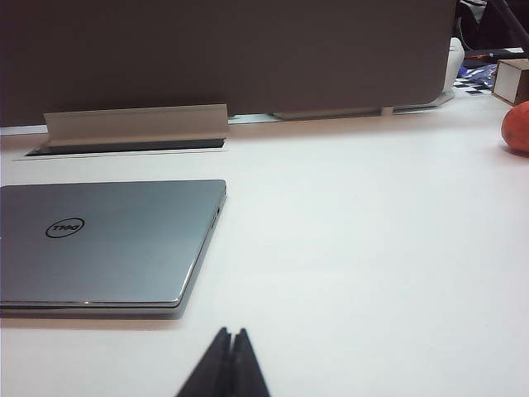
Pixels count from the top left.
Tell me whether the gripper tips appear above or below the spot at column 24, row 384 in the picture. Above
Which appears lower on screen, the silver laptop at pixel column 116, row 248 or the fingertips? The fingertips
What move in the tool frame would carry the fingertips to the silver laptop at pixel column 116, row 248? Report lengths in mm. 149 millimetres to the left; 160 millimetres down; 231 millimetres forward
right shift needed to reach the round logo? No
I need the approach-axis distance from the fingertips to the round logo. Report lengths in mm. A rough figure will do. 274 millimetres
